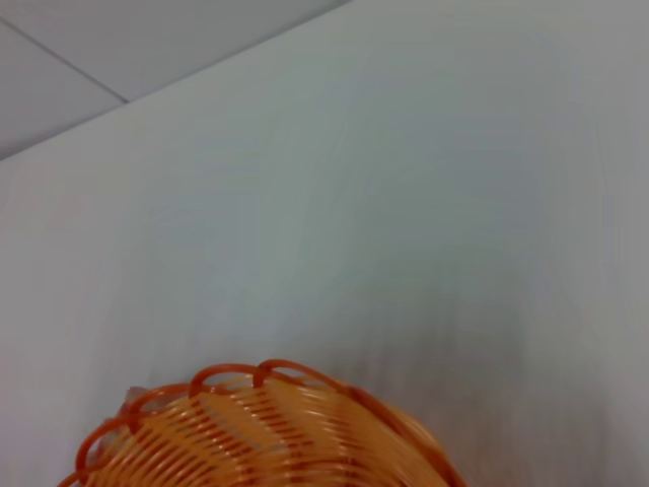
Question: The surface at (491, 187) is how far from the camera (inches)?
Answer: It's about 10.2 inches away.

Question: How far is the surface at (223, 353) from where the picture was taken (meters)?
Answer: The camera is 0.318 meters from the surface at (223, 353).

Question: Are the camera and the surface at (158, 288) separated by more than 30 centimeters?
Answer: yes

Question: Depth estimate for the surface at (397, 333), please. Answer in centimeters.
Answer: It's 26.0 centimeters away.

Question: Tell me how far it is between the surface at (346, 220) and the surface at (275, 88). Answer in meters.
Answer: Somewhere around 0.120 meters.

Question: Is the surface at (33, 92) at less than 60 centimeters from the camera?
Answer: yes

